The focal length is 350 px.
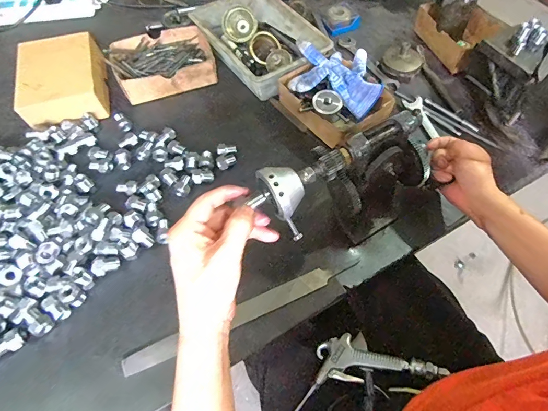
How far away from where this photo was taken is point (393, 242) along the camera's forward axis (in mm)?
482

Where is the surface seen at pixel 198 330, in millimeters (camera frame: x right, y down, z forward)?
(-58, 98, 292)

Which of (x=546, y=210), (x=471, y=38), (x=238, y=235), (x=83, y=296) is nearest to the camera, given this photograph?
(x=238, y=235)

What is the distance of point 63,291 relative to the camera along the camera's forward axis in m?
0.45

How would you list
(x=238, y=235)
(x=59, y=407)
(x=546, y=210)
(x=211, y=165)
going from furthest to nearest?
1. (x=546, y=210)
2. (x=211, y=165)
3. (x=59, y=407)
4. (x=238, y=235)

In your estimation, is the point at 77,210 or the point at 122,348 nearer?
the point at 122,348

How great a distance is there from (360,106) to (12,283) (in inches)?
21.00

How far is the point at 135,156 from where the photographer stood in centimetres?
57.4

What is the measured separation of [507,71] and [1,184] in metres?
0.79

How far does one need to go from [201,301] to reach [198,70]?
46.9cm

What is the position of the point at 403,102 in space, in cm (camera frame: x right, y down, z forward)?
(23.7, -18.9, 61.5)

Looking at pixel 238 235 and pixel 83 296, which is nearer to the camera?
pixel 238 235

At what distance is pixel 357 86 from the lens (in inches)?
22.59

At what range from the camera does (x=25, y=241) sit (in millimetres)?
479

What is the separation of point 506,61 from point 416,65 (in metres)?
0.16

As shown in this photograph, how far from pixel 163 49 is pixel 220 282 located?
54.9 centimetres

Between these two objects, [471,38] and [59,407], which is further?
[471,38]

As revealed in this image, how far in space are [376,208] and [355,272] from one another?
0.337 ft

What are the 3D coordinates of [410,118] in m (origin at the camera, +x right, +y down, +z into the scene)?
(0.151, -0.096, 0.371)

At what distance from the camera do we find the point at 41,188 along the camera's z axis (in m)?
0.53

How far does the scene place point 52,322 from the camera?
44.2 cm

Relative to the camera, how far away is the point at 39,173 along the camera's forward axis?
1.793 feet

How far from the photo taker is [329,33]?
2.417 ft
